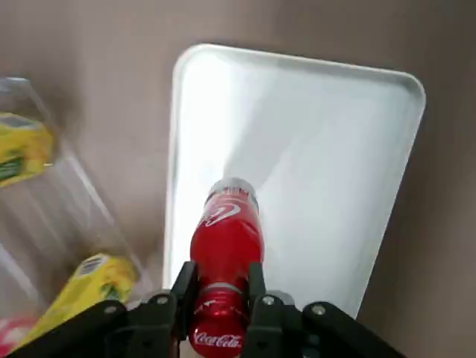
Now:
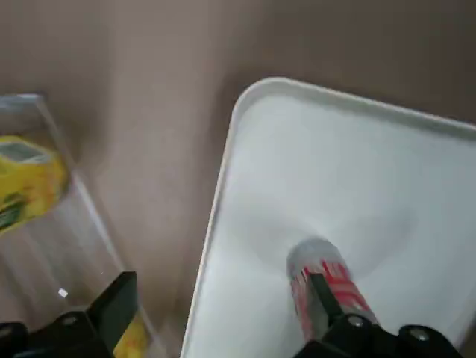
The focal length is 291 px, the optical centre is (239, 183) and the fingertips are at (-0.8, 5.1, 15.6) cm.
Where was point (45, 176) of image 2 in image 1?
[37, 139]
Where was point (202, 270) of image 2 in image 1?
[170, 211]
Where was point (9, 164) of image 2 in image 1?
[8, 129]
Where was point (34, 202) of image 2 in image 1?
[32, 158]
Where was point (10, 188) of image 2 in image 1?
[10, 145]
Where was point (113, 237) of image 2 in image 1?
[98, 191]
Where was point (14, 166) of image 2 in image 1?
[12, 130]
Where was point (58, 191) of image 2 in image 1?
[49, 153]
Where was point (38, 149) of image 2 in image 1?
[29, 120]
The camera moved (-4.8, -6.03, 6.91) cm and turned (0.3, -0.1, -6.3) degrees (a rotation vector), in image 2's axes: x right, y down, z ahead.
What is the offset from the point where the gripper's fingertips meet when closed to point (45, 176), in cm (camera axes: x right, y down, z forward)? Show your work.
Match in image 1: (37, 139)
Lens distortion: small
With the camera's turn undone = (37, 139) rotated by (-0.3, 0.1, 6.3) degrees = (44, 119)
Parallax in y = 119 - 176 = -57 px
Pixels from centre = 119 - 183 = -64 px
Depth = (focal length · move down - pixels from centre · move ahead) / parallax = (291 · (-6.03) - (-64) · 6.91) / (-57) = (-1754.73 - (-442.24)) / (-57) = -1312.49 / (-57) = 23.0 cm
Right of the camera ≈ -15.6 cm
Down from the camera ≈ -0.5 cm
Offset = (right, down, depth) - fingertips = (-15.6, -0.5, 23.0) - (-0.8, 5.1, 15.6) = (-14.8, -5.6, 7.4) cm
Between the fingers? no
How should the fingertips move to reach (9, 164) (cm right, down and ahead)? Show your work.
Match in image 1: (8, 129)
Lens distortion: small
With the camera's turn undone = (8, 129) rotated by (-0.3, 0.1, 6.3) degrees = (16, 106)
Parallax in y = 106 - 164 = -58 px
Pixels from centre = 106 - 183 = -77 px
Depth = (focal length · move down - pixels from centre · move ahead) / parallax = (291 · (-6.03) - (-77) · 6.91) / (-58) = (-1754.73 - (-532.07)) / (-58) = -1222.66 / (-58) = 21.1 cm
Right of the camera ≈ -16.9 cm
Down from the camera ≈ -1.4 cm
Offset = (right, down, depth) - fingertips = (-16.9, -1.4, 21.1) - (-0.8, 5.1, 15.6) = (-16.1, -6.5, 5.5) cm
Between the fingers? no
